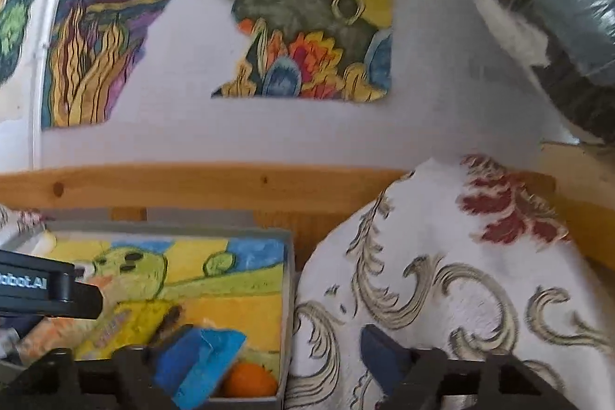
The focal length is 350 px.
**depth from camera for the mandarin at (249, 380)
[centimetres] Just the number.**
19.7

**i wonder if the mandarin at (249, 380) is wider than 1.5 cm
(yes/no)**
Yes.

